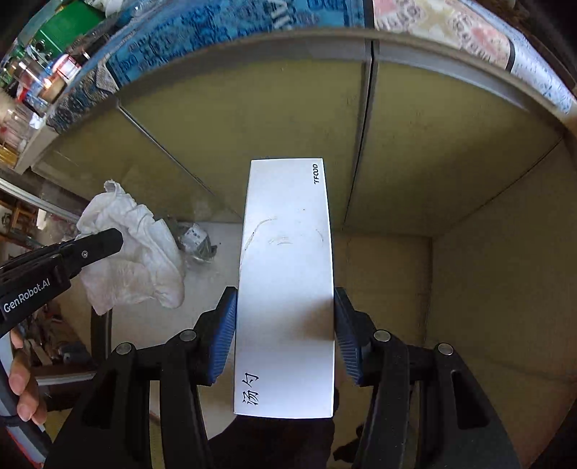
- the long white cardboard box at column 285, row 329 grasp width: 4.7 cm
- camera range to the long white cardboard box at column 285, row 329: 9.9 cm
